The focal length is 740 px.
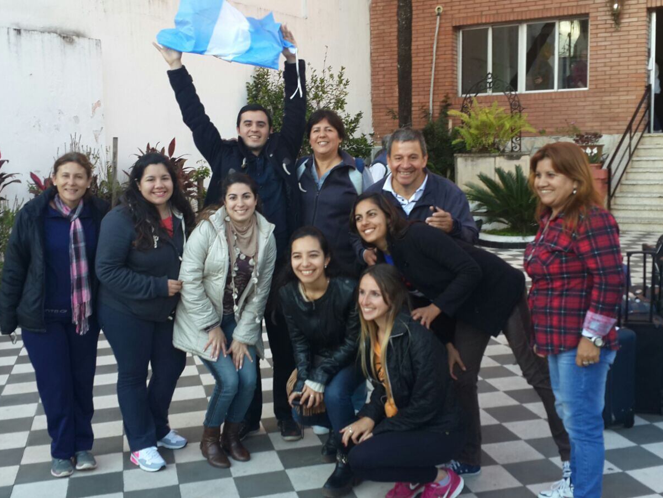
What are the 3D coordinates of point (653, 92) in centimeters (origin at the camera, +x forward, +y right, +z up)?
(1466, 634, 309)

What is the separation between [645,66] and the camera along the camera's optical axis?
1436 cm

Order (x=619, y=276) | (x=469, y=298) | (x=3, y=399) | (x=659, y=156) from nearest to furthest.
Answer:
(x=619, y=276) → (x=469, y=298) → (x=3, y=399) → (x=659, y=156)

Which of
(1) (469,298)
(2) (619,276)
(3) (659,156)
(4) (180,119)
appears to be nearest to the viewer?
(2) (619,276)

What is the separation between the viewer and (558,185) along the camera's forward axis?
310 cm

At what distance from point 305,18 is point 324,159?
35.5 ft

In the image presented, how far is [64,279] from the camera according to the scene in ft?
12.4

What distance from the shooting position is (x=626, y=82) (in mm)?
14516

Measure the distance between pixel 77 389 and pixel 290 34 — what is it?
7.63ft

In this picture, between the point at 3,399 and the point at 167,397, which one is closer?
the point at 167,397

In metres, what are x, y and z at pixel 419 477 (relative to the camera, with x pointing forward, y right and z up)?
(3.39, 0.40, -1.04)

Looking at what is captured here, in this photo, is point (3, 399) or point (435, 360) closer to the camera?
point (435, 360)

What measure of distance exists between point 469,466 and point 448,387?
0.67 meters

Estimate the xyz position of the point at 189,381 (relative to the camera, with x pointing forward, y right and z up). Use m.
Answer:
(5.60, -1.08, -1.00)

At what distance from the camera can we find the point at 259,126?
4.10 m

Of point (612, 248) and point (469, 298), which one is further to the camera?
point (469, 298)

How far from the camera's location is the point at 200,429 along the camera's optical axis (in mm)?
4614

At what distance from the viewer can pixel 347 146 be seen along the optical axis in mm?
13771

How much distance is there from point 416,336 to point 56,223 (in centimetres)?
191

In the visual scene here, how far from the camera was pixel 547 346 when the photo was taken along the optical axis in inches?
126

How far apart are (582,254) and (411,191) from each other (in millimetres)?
1008

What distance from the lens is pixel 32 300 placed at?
3.65 metres

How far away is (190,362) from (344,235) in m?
2.62
